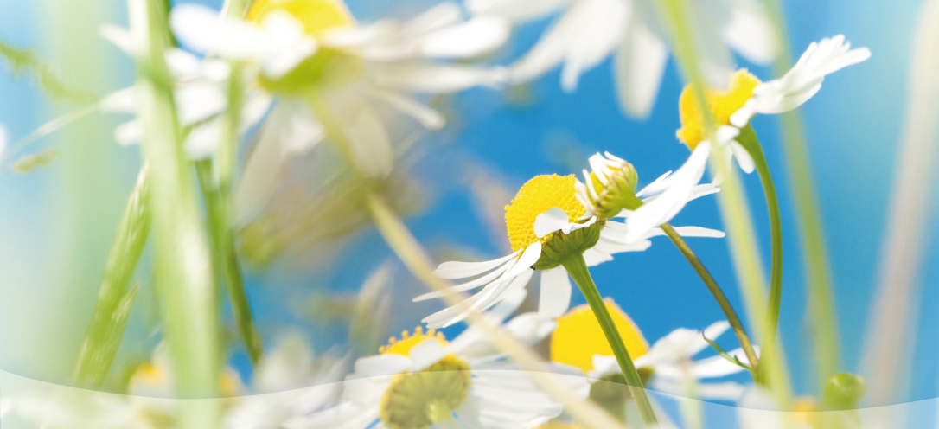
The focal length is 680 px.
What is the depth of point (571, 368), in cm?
6.1
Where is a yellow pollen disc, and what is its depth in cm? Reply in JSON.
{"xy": [591, 337], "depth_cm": 6.2}
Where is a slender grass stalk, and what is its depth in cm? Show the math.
Pixel: (113, 291)
Edges: (87, 387), (145, 167)
Span in the image = √((145 - 87)² + (387 - 167)²) = 228 px
Physical span ≈ 1.6 cm
Depth = focal length · physical span / span in the image = 680 · 1.6 / 228 = 4.8 cm
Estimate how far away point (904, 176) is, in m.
0.057
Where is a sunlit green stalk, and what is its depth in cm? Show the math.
Pixel: (775, 230)
Edges: (749, 124), (771, 354)
Span in the image = √((771 - 749)² + (354 - 124)²) = 231 px
Physical span ≈ 1.8 cm
Depth = focal length · physical span / span in the image = 680 · 1.8 / 231 = 5.3 cm
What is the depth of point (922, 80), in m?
0.055
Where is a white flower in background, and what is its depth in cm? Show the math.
Pixel: (541, 248)
Edges: (414, 298), (712, 188)
Span in the image = √((712 - 414)² + (298 - 188)²) = 318 px
Physical span ≈ 2.7 cm
Depth = focal length · physical span / span in the image = 680 · 2.7 / 318 = 5.8 cm
